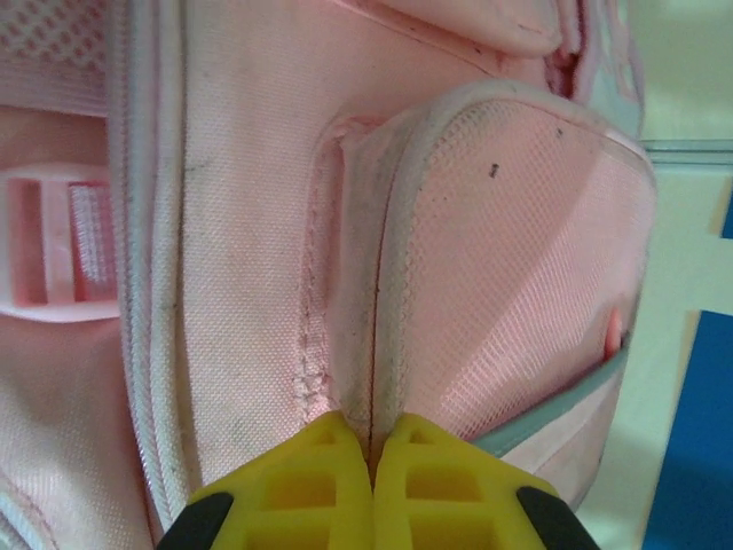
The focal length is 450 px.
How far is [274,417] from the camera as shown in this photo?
0.362 ft

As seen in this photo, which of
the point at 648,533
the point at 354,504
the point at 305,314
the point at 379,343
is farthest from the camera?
the point at 648,533

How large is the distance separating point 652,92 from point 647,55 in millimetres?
76

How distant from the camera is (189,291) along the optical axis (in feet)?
0.328

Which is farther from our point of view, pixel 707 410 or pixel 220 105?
pixel 707 410

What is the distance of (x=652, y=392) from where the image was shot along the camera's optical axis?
0.639m

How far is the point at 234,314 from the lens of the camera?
0.343ft

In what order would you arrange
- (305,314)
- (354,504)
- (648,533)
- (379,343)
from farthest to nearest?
(648,533), (305,314), (379,343), (354,504)

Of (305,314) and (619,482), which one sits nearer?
(305,314)

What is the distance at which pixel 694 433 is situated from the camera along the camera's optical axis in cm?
60.1

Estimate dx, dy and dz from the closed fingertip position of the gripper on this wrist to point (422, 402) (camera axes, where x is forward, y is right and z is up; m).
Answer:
(0.004, 0.010, 0.007)

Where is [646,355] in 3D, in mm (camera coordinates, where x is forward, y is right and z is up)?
(655, 410, -119)

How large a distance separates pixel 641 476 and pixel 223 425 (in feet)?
2.313

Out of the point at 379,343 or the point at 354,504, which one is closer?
the point at 354,504

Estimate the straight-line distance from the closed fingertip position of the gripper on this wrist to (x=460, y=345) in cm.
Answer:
3.1

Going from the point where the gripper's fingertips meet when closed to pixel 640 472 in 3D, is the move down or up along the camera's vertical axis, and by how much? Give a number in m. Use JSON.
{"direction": "down", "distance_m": 0.242}

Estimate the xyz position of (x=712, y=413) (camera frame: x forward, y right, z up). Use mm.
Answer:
(596, 462, -185)

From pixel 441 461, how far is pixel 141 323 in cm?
6.9

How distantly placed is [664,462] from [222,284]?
719 mm

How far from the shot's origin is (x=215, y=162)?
10.1 centimetres

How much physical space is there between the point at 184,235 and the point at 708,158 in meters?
0.809

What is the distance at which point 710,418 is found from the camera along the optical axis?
1.954 feet

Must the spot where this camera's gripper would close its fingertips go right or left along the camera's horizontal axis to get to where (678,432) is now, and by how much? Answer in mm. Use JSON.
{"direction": "right", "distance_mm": 426}

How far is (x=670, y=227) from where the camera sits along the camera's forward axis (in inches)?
26.90

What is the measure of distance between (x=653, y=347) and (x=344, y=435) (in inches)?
28.18

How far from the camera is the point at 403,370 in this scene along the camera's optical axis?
3.57 inches

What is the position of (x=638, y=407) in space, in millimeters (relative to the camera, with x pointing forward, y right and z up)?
(643, 391, -192)
